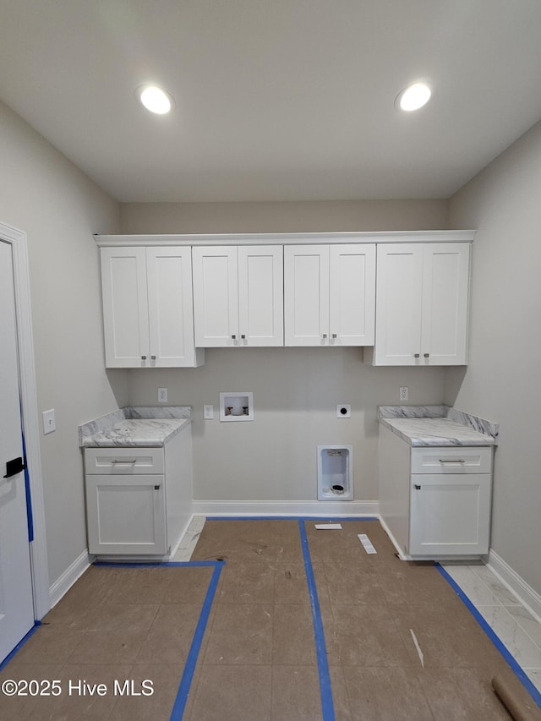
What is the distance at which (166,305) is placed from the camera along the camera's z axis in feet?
7.47

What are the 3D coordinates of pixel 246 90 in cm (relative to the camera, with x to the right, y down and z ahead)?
(-12, -134, 142)

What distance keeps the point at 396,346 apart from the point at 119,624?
2.54m

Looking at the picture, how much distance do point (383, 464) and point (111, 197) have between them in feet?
10.8

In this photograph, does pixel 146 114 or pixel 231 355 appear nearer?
pixel 146 114

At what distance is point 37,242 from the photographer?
5.48 feet

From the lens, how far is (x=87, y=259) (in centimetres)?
211

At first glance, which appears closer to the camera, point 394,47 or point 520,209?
point 394,47

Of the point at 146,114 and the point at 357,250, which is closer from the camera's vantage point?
the point at 146,114

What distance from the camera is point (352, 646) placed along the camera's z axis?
1472 mm

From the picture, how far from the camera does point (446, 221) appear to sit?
252 centimetres

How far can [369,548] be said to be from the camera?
7.18 feet

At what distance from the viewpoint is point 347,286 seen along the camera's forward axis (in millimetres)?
2260

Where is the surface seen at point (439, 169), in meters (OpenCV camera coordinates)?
(1.24, -1.40, 2.09)

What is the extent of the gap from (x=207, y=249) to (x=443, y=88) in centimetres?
166

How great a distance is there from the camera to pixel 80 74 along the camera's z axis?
1328 mm

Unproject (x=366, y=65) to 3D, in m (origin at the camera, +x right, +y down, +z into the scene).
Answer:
(0.43, -1.34, 1.29)

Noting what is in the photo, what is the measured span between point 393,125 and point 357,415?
210 cm

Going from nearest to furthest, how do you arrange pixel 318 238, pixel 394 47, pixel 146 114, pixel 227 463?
pixel 394 47, pixel 146 114, pixel 318 238, pixel 227 463

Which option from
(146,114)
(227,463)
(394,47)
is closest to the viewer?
(394,47)

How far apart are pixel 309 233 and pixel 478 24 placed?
1.24 m

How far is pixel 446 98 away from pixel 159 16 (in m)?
1.39

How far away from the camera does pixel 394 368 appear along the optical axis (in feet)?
8.44
